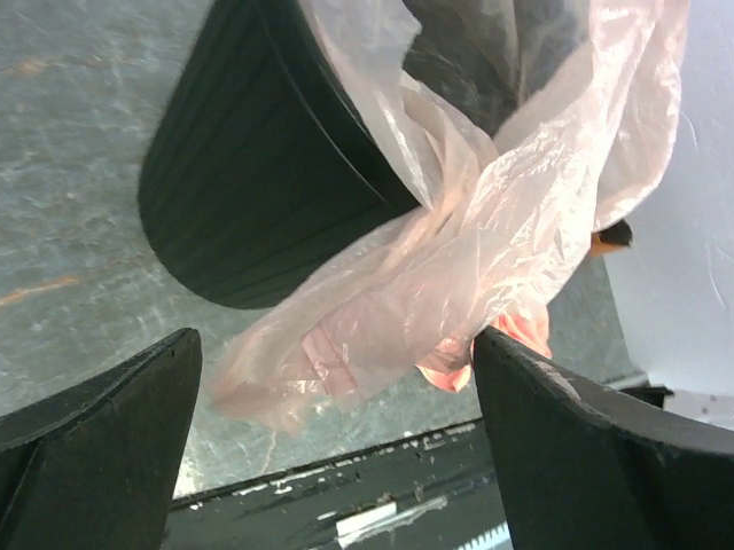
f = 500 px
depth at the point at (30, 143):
34.7 centimetres
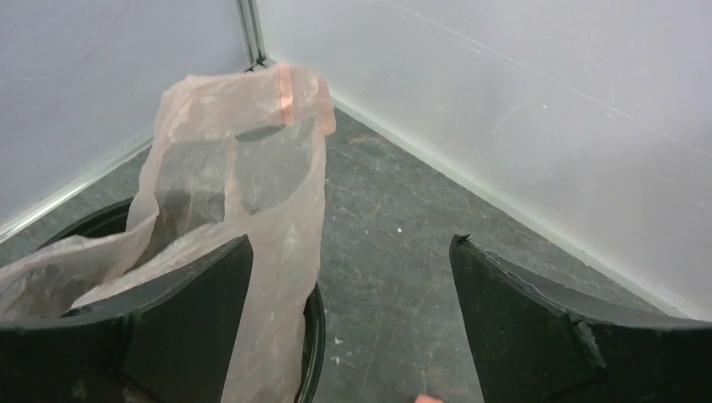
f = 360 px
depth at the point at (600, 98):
44.8 centimetres
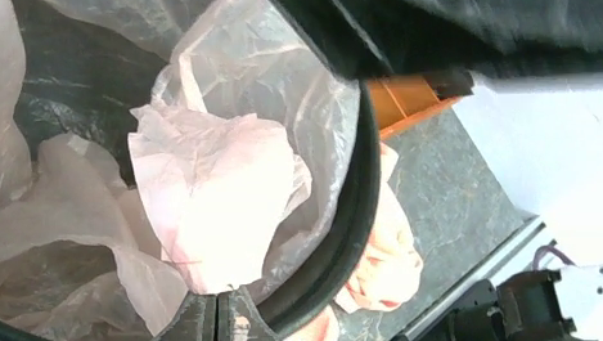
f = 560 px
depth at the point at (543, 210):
88.3 centimetres
